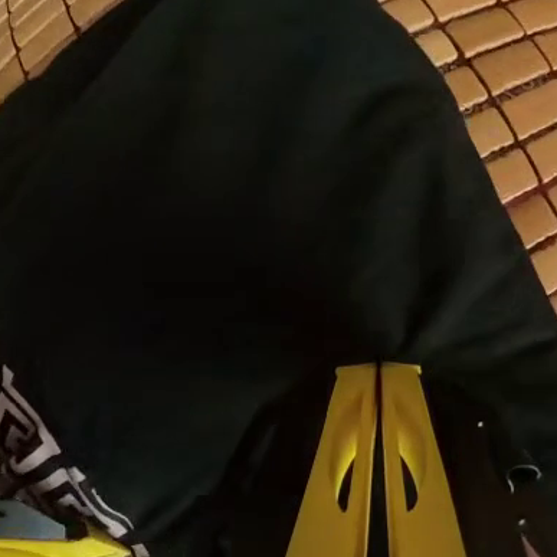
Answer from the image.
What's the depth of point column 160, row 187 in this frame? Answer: 16.6 cm
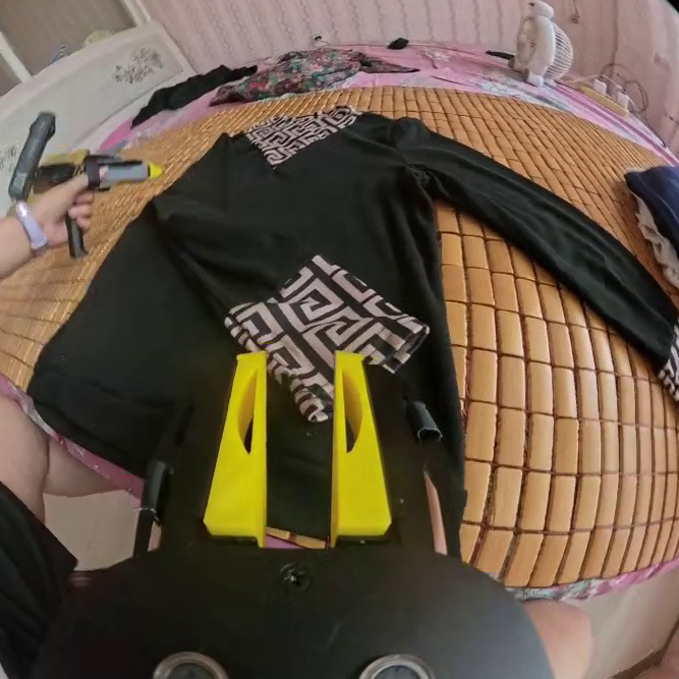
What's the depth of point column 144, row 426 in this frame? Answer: 18.8 cm
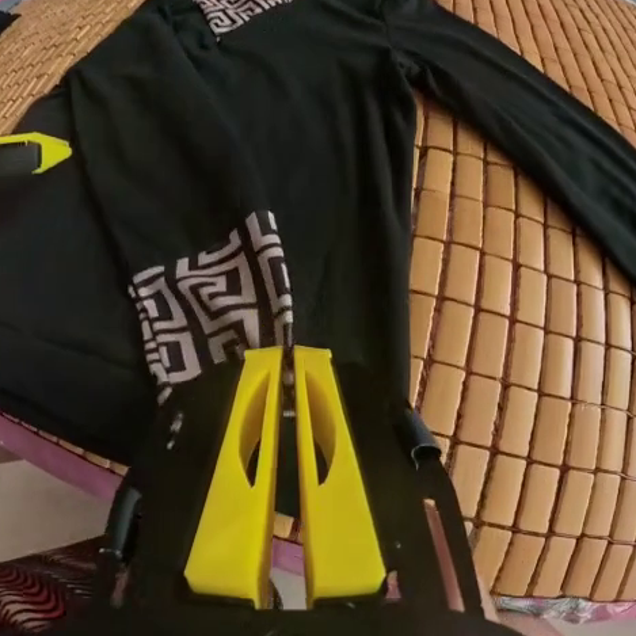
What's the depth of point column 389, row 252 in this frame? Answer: 21.7 cm
